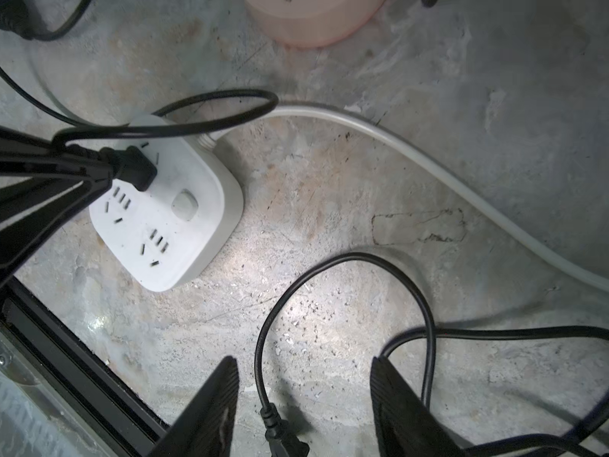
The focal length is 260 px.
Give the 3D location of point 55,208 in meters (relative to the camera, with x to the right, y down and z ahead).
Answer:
(-0.128, -0.009, 0.129)

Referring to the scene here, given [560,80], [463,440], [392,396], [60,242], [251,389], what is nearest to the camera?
[392,396]

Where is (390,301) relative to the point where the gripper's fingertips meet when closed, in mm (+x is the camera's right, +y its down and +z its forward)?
(58, -5, 77)

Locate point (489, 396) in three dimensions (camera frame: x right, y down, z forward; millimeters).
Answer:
(114, 97, 162)

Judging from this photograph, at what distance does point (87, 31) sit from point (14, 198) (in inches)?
7.02

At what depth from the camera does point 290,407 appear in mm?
194

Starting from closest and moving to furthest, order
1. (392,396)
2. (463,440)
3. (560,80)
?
(392,396) < (560,80) < (463,440)

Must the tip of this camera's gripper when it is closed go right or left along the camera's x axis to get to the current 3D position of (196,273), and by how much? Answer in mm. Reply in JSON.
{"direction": "left", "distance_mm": 78}

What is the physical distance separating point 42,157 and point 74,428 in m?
0.270

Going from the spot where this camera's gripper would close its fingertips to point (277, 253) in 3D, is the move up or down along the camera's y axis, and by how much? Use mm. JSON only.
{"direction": "up", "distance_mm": 33}

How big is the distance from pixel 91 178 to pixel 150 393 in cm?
18.5

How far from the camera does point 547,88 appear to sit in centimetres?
14.5

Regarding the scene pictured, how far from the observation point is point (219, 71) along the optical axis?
0.190m

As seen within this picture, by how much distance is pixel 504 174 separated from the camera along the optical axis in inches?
6.00

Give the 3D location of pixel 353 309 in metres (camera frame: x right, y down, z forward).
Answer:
(0.034, 0.052, 0.178)

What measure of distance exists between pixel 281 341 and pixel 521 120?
201mm

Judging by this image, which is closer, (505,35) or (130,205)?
(505,35)

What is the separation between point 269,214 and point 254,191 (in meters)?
0.020

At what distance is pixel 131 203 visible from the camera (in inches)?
7.05

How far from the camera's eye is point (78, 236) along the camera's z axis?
0.764 ft

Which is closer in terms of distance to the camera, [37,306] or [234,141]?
[234,141]

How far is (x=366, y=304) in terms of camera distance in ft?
0.577

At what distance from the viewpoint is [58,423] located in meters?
0.247

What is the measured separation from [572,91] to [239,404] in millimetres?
288

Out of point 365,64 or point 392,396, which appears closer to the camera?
point 392,396

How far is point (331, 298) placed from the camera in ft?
0.594

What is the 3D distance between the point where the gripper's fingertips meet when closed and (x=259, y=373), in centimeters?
9.7
